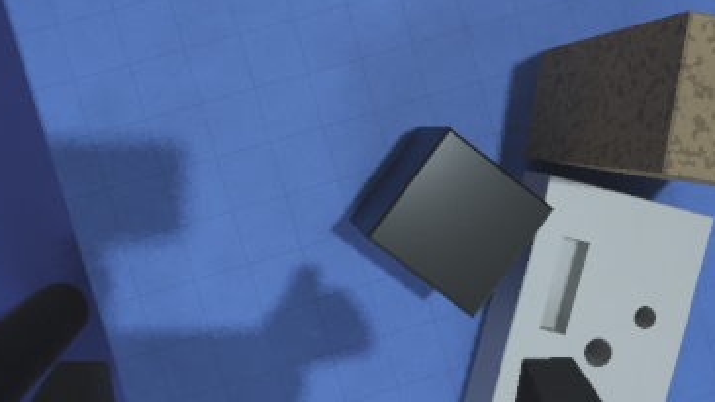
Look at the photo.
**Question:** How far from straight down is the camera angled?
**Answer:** 10 degrees.

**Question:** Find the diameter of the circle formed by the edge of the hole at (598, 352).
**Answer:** 1.1 centimeters.

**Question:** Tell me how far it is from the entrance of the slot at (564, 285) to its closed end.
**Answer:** 0.9 centimeters.

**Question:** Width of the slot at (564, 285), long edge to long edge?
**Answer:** 1.1 centimeters.

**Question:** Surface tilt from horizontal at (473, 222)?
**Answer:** 0 degrees.

